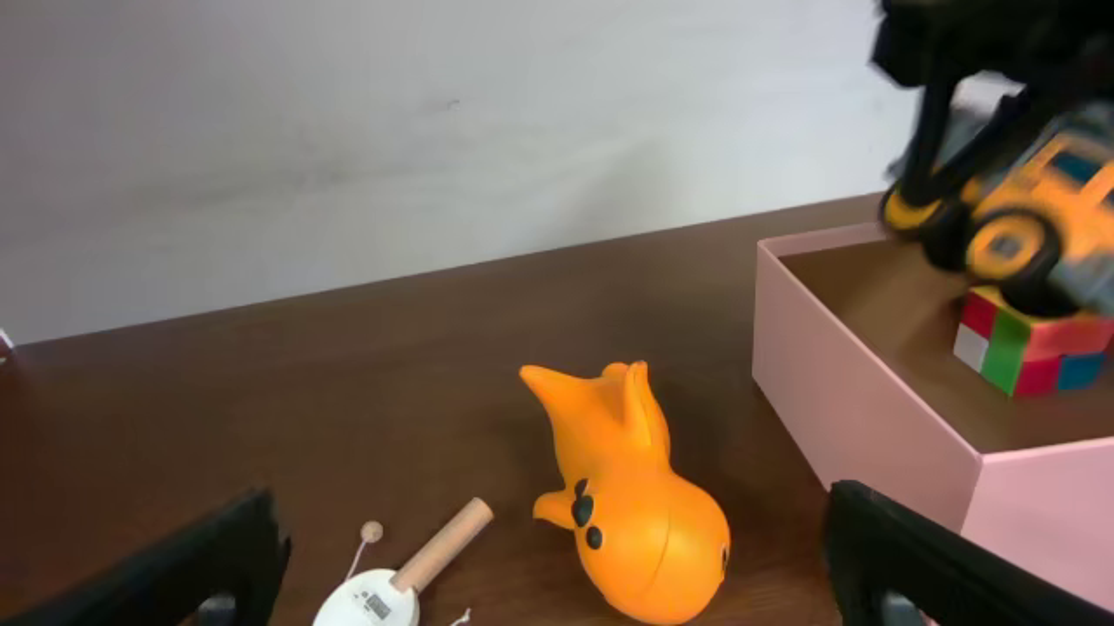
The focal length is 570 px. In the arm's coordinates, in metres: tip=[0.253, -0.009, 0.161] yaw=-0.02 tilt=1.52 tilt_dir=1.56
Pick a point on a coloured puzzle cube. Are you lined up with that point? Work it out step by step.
Coloured puzzle cube: at (1038, 355)
Where the gripper would land if lowered straight down: below the image
Error right in the image ≈ 0.252 m
Error up in the image ≈ 0.198 m
Image right, in the arm's axes = (cos(yaw), sin(yaw)) = (cos(-0.02), sin(-0.02)) = (1.000, -0.020)
Image up, in the arm's axes = (-sin(yaw), cos(yaw)) = (0.020, 1.000)
Move = error right × image right + error up × image up = 0.252 × (1.000, -0.020) + 0.198 × (0.020, 1.000) = (0.256, 0.193) m
Target = tip + move = (0.253, -0.009) + (0.256, 0.193) = (0.509, 0.184) m
Length of the move = √(0.256² + 0.193²) = 0.321 m
Lined up (within 0.02 m)? 0.321 ≥ 0.02, so no
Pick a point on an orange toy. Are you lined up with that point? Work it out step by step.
Orange toy: at (644, 519)
Where the gripper would land if lowered straight down: below the image
Error right in the image ≈ 0.019 m
Error up in the image ≈ 0.089 m
Image right, in the arm's axes = (cos(yaw), sin(yaw)) = (cos(-0.02), sin(-0.02)) = (1.000, -0.020)
Image up, in the arm's axes = (-sin(yaw), cos(yaw)) = (0.020, 1.000)
Move = error right × image right + error up × image up = 0.019 × (1.000, -0.020) + 0.089 × (0.020, 1.000) = (0.021, 0.089) m
Target = tip + move = (0.253, -0.009) + (0.021, 0.089) = (0.274, 0.080) m
Length of the move = √(0.021² + 0.089²) = 0.091 m
Lined up (within 0.02 m)? 0.091 ≥ 0.02, so no
